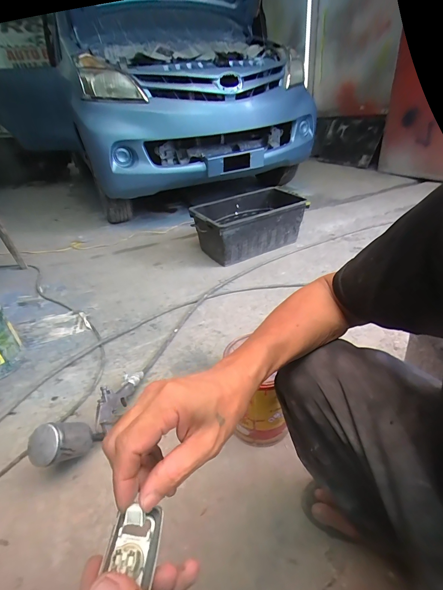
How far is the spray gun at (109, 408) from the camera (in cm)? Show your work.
Edge pixels: (27, 450), (143, 376)
Real size ~ 34.1 cm
Apparent size = sqrt((143 - 27)**2 + (450 - 376)**2) = 138 px
Focal length ~ 290 px
Distance from the camera = focal length * real size / apparent size = 290 * 34.1 / 138 = 71.7 cm
